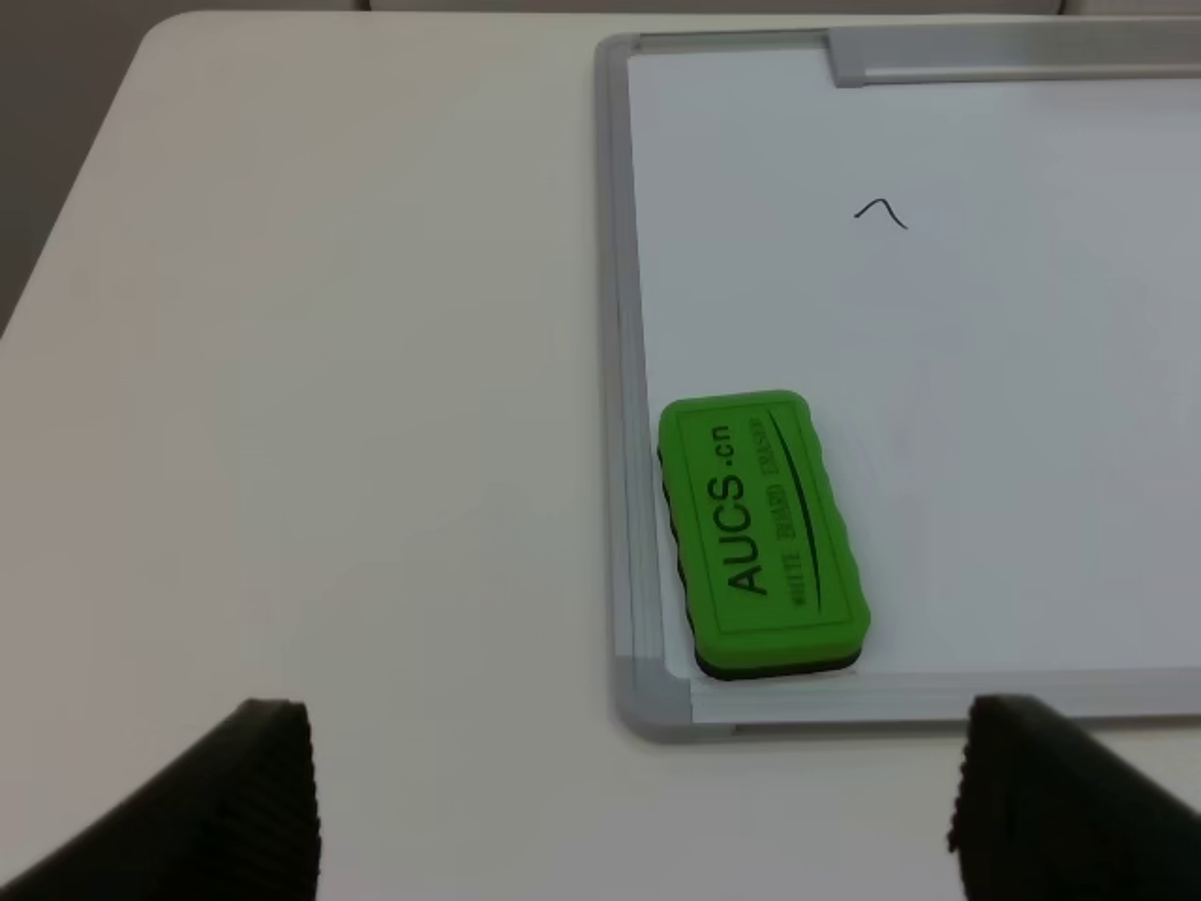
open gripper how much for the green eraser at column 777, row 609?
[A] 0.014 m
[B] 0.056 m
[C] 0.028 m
B

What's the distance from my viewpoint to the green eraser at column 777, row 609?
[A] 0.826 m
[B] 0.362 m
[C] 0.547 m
B

